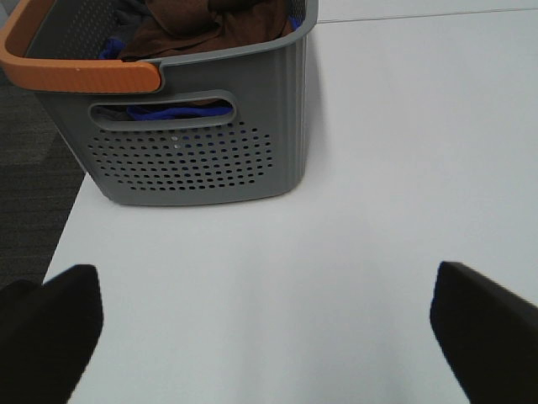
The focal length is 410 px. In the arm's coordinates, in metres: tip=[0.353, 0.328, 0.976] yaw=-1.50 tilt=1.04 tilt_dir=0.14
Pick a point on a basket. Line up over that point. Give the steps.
Basket: pixel (203, 156)
Where the gripper would land: below the picture
Offset right in the picture ≈ -0.074 m
Offset up in the picture ≈ 0.209 m
Picture right, in the arm's axes = (cos(yaw), sin(yaw)) = (cos(-1.50), sin(-1.50)) = (0.071, -0.997)
Picture up, in the arm's axes = (-sin(yaw), cos(yaw)) = (0.997, 0.071)
Move = offset right × picture right + offset up × picture up = -0.074 × (0.071, -0.997) + 0.209 × (0.997, 0.071) = (0.203, 0.089) m
Target = tip + move = (0.353, 0.328) + (0.203, 0.089) = (0.556, 0.417) m
Distance to move = √(0.203² + 0.089²) = 0.222 m
Already lined up (within 0.02 m)? 0.222 ≥ 0.02, so no
